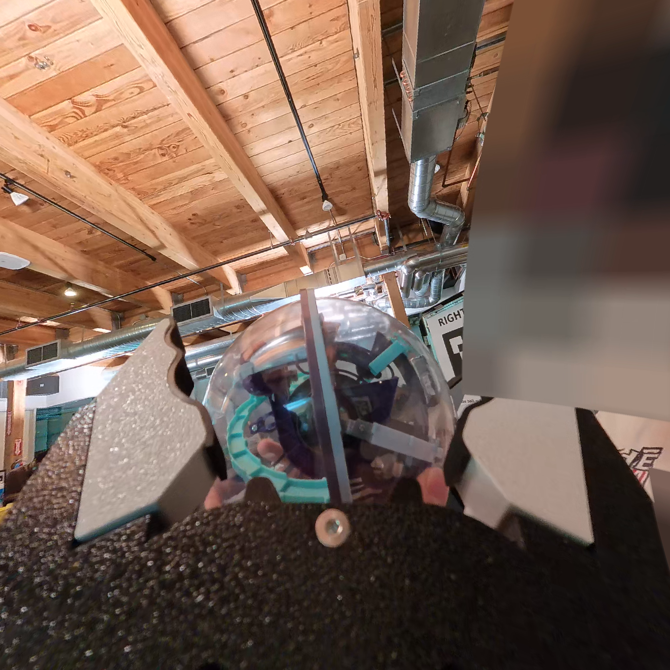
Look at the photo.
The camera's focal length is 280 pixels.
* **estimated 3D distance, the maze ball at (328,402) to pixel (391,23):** 9.5 feet
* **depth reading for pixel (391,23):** 6.4 feet
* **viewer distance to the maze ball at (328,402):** 0.3 feet
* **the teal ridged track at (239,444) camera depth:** 0.4 feet
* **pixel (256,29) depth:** 6.0 feet
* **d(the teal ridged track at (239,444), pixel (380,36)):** 8.0 feet
